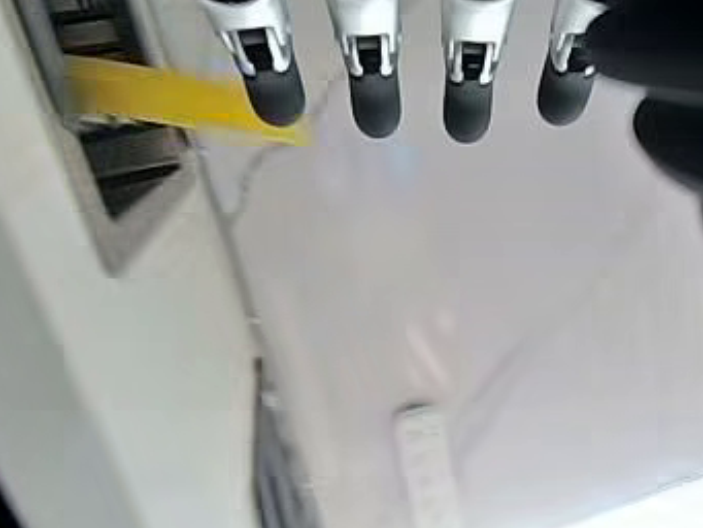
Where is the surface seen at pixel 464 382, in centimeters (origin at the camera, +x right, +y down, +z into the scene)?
(16.6, 17.3, 91.9)

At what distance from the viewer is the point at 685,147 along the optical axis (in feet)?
0.207

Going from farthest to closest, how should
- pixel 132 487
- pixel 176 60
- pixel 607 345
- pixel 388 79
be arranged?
pixel 607 345, pixel 176 60, pixel 132 487, pixel 388 79

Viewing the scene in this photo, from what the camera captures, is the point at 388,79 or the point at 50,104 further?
the point at 50,104

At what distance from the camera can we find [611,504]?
3.333ft

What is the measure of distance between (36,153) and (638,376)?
909 millimetres

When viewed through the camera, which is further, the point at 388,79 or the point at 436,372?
the point at 436,372

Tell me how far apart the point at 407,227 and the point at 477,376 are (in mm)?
250

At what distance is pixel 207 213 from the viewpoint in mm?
798

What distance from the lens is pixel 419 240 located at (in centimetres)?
85.7

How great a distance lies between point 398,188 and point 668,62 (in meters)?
0.784

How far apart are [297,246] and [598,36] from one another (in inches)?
30.63

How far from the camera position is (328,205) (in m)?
0.831

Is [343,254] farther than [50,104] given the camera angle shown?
Yes

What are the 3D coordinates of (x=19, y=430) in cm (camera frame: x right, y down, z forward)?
(-12.3, 6.3, 27.0)

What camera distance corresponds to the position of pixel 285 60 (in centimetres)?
15.4

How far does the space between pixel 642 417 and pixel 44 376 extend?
946 mm

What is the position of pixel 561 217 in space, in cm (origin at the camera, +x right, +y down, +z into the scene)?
(29.8, -6.8, 87.3)

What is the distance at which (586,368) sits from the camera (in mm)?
941

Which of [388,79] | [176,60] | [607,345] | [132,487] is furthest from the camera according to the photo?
[607,345]

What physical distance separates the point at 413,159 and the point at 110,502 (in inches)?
24.32

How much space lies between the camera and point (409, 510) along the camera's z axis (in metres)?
0.959

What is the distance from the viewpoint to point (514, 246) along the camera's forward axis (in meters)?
0.875
